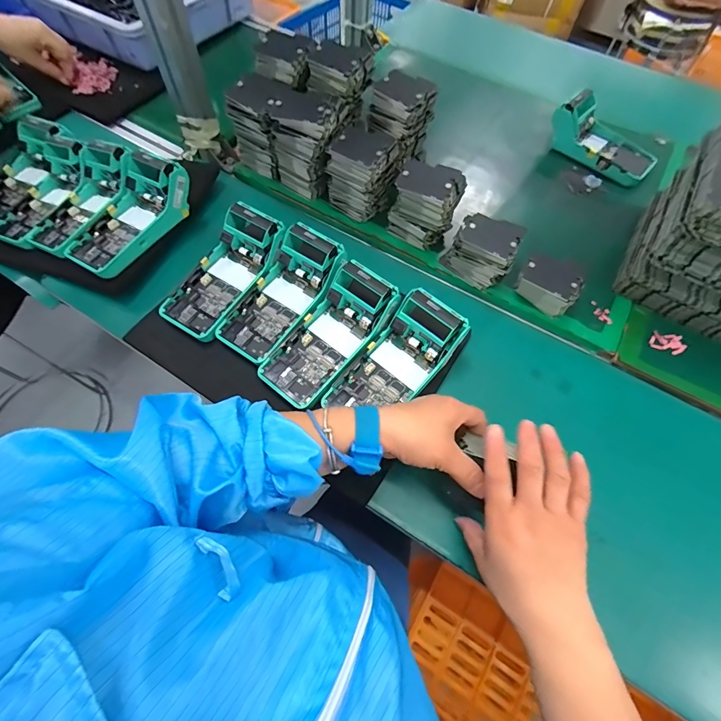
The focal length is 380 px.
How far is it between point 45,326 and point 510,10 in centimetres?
237.6

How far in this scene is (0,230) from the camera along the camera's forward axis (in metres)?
0.508

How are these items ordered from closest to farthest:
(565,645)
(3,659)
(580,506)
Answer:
1. (3,659)
2. (565,645)
3. (580,506)

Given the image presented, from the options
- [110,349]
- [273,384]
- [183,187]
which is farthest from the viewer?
[110,349]

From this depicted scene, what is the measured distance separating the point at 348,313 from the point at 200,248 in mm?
259

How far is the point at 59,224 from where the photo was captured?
50.3 cm

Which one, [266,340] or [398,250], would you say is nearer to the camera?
[266,340]

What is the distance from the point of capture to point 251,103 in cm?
46.4

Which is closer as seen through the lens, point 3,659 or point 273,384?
point 3,659

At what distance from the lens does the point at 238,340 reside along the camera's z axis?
1.434 ft

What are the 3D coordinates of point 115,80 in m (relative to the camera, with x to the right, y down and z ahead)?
(-0.469, -0.537, 0.721)

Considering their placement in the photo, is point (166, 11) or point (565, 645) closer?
point (565, 645)

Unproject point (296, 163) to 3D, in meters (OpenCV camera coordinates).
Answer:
(-0.086, -0.266, 0.507)

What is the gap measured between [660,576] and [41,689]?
54.6 cm

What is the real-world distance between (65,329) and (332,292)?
1121mm

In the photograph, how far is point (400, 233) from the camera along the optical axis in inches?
20.39

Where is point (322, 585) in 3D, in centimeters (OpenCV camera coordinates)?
(-2.5, 14.6, 24.4)

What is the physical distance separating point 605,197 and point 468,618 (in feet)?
2.274

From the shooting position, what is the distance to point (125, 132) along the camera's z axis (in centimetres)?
71.6

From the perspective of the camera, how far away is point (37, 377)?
1146mm

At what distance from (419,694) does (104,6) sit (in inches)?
51.43

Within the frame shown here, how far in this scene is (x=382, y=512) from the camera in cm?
37.7

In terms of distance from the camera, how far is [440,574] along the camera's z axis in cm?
61.8
